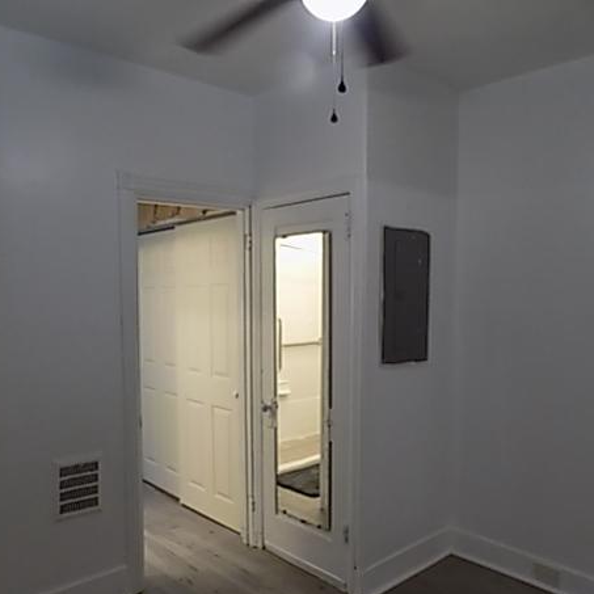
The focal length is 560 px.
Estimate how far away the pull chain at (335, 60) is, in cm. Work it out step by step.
Edge pixels: (334, 23), (334, 124)
Real size: about 25.9 cm
Apparent size = 124 - 23 = 101 px
Distance from the camera = focal length * real size / apparent size = 560 * 25.9 / 101 = 143.6 cm
